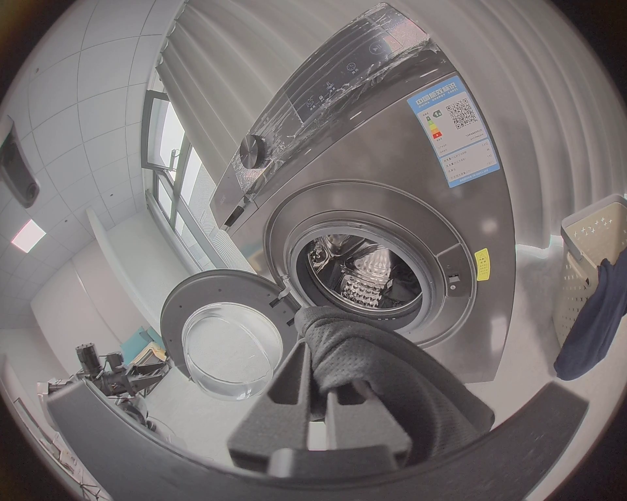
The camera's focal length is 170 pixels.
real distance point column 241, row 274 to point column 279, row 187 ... 259 mm
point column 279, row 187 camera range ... 279 mm
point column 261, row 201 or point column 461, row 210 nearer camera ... Point column 461, row 210
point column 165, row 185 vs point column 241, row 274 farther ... Point column 165, row 185
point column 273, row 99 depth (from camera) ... 197 mm
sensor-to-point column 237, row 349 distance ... 418 mm
